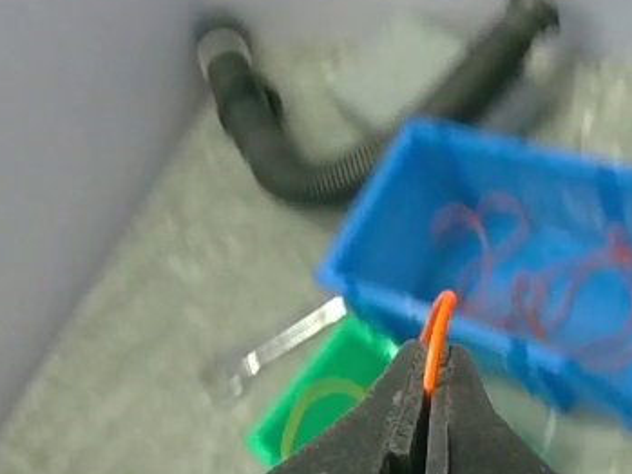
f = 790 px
Given 0.3 meters, is the spot at (156, 426) nearer the camera than that? no
Need depth of the spot at (495, 122) from the camera. Measure in meters. 0.671 meters
I'm wondering how far the spot at (408, 324) is from the spot at (373, 78). Measure in meters. 0.307 meters
how far away is the spot at (232, 417) from the spot at (156, 426)
Measure in meters. 0.078 meters
Which has the larger depth value, the spot at (66, 6) or the spot at (522, 268)? the spot at (66, 6)
Depth of the spot at (232, 417) from the viewer? Measure in meters. 0.691 meters
Is the spot at (408, 324) less than 1 meter away from where the picture was taken? yes
